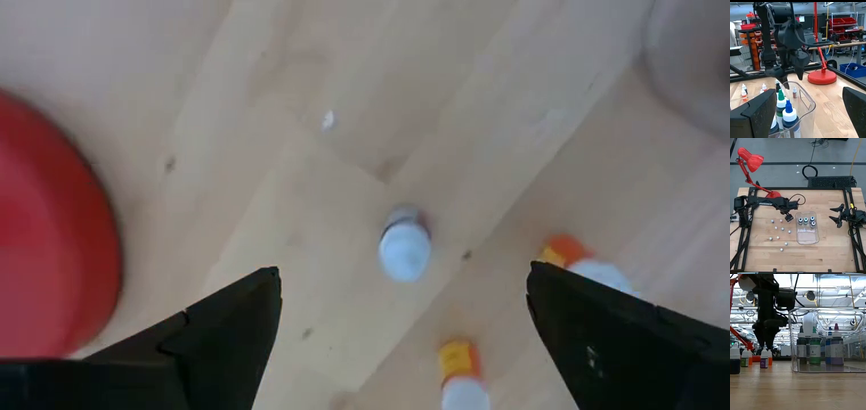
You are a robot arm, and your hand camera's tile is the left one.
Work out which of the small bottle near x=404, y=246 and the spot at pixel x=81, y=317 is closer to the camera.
Should be the small bottle near x=404, y=246.
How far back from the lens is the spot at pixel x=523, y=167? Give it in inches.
That's 5.8 in.
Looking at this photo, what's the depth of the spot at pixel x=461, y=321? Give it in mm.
Maybe 166 mm.
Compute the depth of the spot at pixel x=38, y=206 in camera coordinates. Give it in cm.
Estimated at 14.8 cm.
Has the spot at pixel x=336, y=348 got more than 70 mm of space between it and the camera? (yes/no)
yes
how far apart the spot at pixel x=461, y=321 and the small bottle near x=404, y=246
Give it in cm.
Roughly 6.4 cm.
